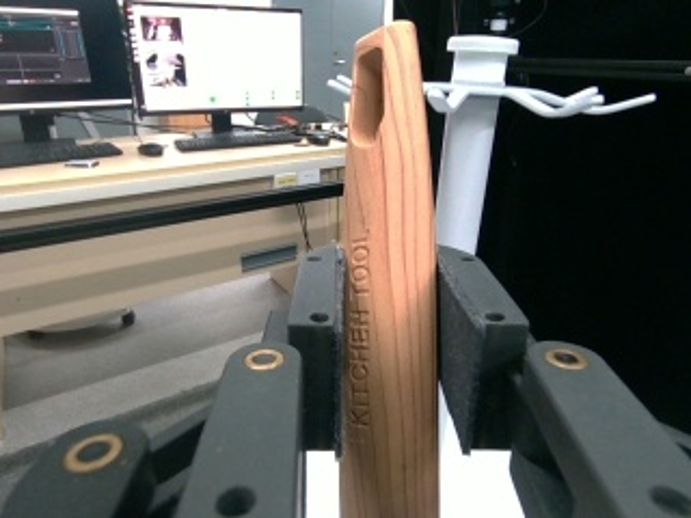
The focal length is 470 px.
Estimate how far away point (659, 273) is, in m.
1.09
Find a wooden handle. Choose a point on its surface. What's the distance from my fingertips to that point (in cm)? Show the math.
Where the fingertips would meet: at (377, 290), depth ≈ 11.4 cm
Wooden handle: at (389, 460), depth ≈ 9.1 cm
Forward = object depth - fingertip depth = 9.1 - 11.4 = -2.3 cm
Right of the fingertips ≈ 0.1 cm
Down from the fingertips ≈ 3.2 cm
Distance = sqrt(forward^2 + right^2 + down^2) = sqrt((-2.3)^2 + 0.1^2 + 3.2^2) = 3.9 cm
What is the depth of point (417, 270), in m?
0.09
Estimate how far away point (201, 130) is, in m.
1.78
